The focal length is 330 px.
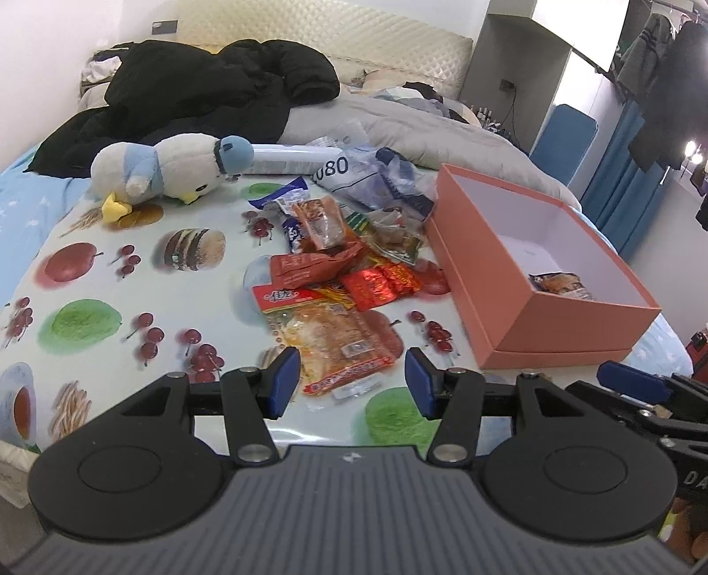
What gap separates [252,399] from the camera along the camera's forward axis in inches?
3.22

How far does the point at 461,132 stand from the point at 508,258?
0.902 meters

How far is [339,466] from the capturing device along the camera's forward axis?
5.6cm

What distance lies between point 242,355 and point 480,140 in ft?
3.473

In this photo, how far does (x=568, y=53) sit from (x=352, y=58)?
4.321ft

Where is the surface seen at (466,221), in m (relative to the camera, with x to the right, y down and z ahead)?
(0.155, -0.076, 0.427)

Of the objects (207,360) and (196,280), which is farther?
(196,280)

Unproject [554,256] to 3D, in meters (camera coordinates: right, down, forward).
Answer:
(0.424, -0.045, 0.602)

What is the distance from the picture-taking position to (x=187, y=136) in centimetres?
42.1

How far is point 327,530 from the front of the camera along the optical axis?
0.132 ft

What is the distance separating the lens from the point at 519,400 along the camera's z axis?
0.265ft

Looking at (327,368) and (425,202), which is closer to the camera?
(327,368)

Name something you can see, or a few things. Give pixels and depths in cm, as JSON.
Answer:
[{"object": "food-printed sheet", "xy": [111, 283], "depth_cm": 31.5}, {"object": "red label", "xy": [330, 341], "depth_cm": 33.2}, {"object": "crumpled plastic bag", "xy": [372, 179], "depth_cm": 52.9}, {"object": "open pink box", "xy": [571, 319], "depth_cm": 30.6}]

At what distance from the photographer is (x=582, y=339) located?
0.335m

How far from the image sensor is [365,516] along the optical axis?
44 millimetres

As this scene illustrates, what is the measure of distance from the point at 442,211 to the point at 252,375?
0.469 metres

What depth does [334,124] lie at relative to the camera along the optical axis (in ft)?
2.345

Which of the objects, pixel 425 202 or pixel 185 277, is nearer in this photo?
pixel 185 277
